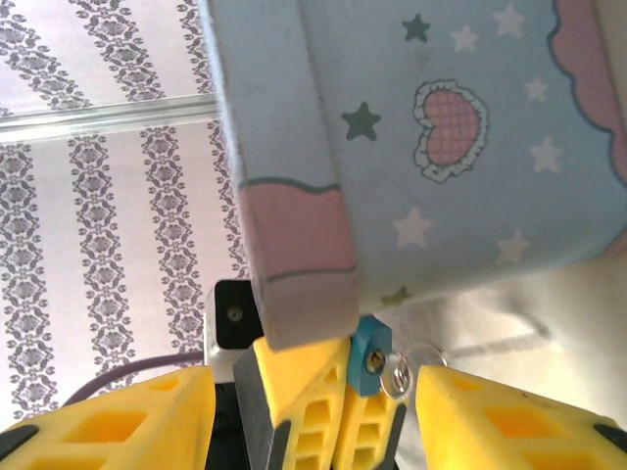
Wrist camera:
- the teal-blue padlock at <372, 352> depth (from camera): 0.126 meters
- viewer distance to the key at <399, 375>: 0.136 meters
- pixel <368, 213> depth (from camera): 0.060 meters
